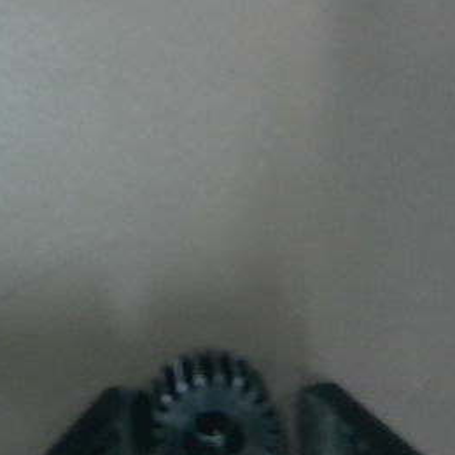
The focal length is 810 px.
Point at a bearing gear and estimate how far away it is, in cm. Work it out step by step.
Location: (217, 434)
Endpoints: (154, 422), (276, 417)
Size in the image = √((276 - 154)² + (422 - 417)²) = 122 px
Real size ≈ 2.1 cm
Distance from the camera = focal length · real size / size in the image = 810 · 2.1 / 122 = 13.9 cm
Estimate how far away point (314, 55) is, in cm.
13.7
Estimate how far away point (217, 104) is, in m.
0.138
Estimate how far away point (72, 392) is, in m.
0.146
